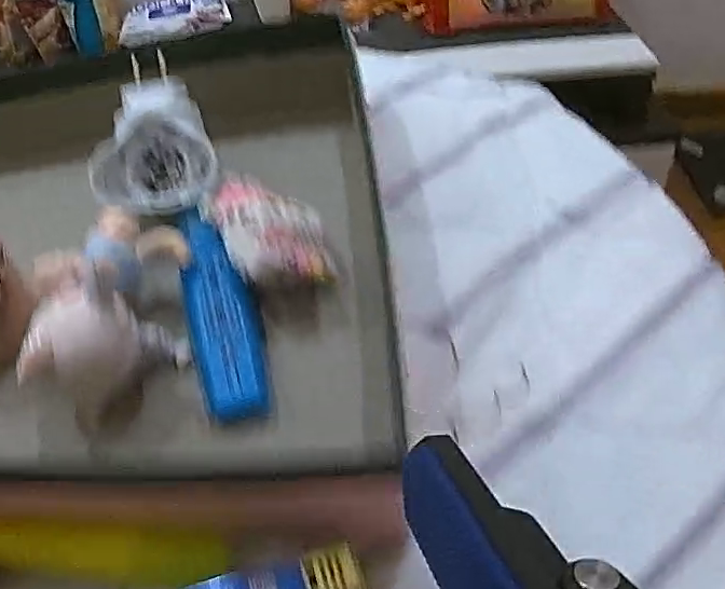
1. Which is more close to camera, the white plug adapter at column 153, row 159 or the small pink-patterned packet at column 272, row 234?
The small pink-patterned packet, by the look of it.
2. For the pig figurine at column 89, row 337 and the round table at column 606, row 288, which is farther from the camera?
The round table, it's more distant.
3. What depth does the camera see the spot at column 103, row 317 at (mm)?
The spot at column 103, row 317 sits about 213 millimeters away.
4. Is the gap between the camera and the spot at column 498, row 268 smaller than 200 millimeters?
no
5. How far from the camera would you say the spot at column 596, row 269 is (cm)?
About 27.1 centimeters from the camera.
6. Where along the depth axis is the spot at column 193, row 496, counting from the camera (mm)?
Maybe 174 millimeters.
